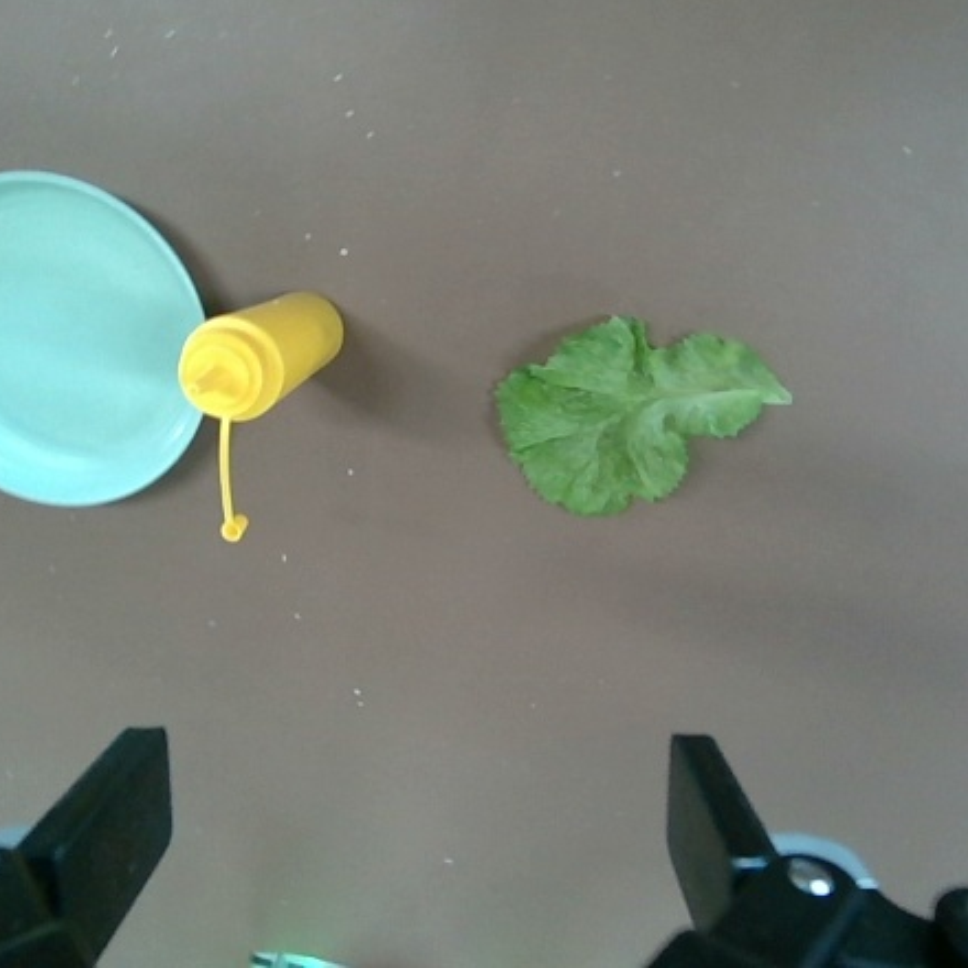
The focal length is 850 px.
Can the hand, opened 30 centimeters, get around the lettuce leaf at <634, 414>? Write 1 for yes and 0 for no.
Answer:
1
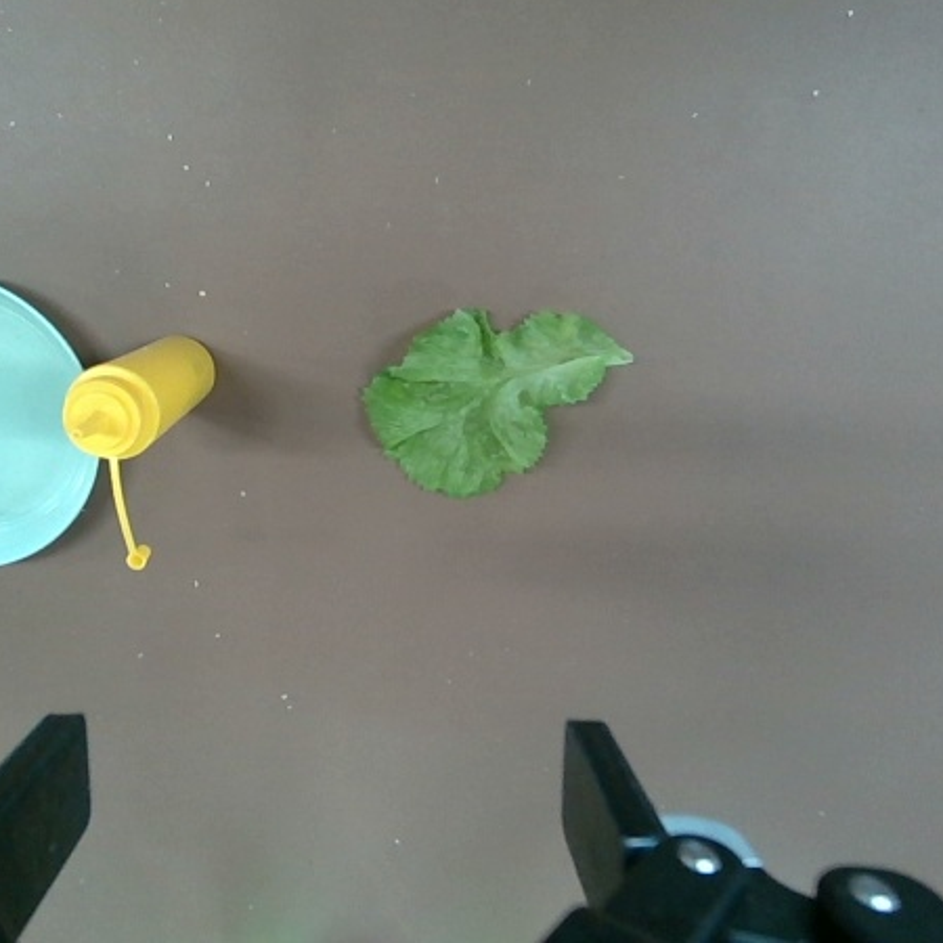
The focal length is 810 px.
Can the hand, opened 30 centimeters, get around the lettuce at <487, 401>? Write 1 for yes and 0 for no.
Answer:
1
